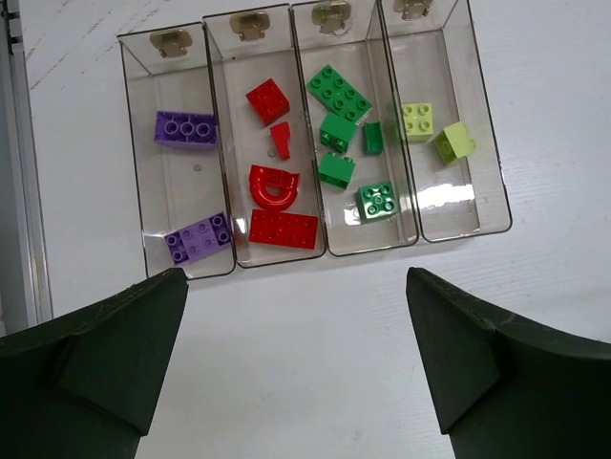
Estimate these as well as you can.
- If the tiny red brick near column 268, row 100 started tipping sideways toward the small green lego near column 454, row 143, which side of the tiny red brick near column 268, row 100, left or right as the camera sees it, would need a brace?
a. left
b. right
- b.
- Which way should the wrist shift in the image, left or right, to go from hovering above the small green lego near column 454, row 143 to hovering above the tiny red brick near column 268, row 100?
a. right
b. left
- b.
